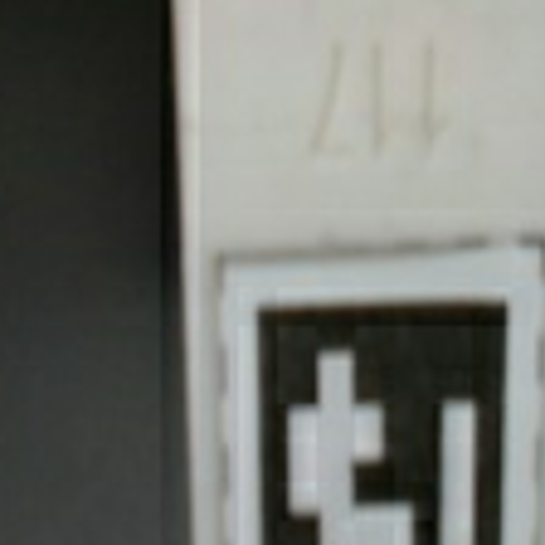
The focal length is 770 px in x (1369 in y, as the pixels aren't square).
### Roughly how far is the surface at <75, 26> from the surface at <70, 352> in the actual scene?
0.026m

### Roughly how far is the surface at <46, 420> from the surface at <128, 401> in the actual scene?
0.012m

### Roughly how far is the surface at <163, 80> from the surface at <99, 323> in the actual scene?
0.022m

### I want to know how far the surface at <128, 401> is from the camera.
0.112m

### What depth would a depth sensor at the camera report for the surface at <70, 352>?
0.111m

